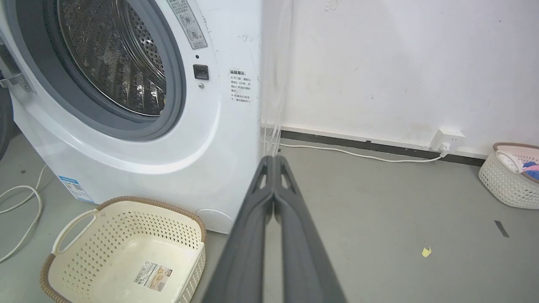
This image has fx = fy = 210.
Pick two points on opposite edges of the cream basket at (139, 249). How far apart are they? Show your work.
Actual size ~ 32.7 cm
Endpoints: (52, 249), (205, 249)
Size in pixels = 205 - 52 = 153 px
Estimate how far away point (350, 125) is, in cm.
89.3
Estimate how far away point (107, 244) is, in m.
0.53
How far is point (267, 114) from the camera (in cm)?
39.6
